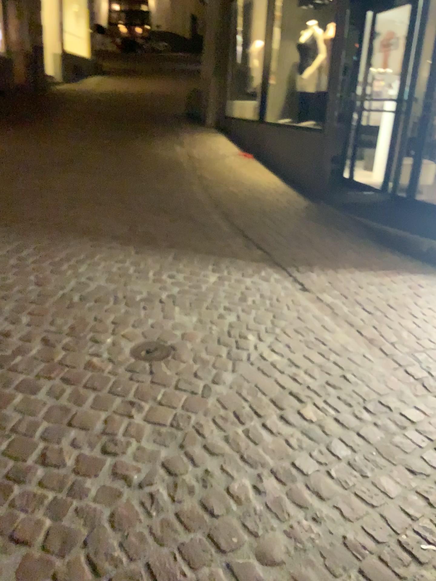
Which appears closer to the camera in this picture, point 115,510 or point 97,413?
point 115,510

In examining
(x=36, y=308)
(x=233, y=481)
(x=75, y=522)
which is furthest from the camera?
(x=36, y=308)

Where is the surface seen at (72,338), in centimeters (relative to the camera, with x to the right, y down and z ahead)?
(-68, 26, 231)

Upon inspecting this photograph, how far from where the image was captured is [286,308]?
299 centimetres

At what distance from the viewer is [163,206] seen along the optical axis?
14.9ft

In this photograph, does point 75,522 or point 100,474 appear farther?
point 100,474

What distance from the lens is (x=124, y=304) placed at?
2707mm

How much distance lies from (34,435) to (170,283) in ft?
4.90

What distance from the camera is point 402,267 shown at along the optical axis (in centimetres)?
376

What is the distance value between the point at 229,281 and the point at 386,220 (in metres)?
2.23

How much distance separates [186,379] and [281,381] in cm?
45

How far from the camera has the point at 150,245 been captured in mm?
3627

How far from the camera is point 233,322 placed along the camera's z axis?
2721mm

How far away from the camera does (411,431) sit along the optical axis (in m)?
2.07

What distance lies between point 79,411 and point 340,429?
1054 mm

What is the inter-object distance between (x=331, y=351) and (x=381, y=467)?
819 mm

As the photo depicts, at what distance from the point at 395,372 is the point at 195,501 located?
1379 mm

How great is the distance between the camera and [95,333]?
2377 millimetres

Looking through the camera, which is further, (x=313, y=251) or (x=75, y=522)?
(x=313, y=251)

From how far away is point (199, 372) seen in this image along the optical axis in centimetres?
222

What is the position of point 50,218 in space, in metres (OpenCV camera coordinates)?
(-1.31, -0.52, 3.81)

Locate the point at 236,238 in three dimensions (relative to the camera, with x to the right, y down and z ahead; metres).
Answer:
(0.16, -0.38, 4.07)

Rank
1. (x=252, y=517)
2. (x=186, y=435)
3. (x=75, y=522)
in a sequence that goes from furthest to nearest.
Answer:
(x=186, y=435) → (x=252, y=517) → (x=75, y=522)
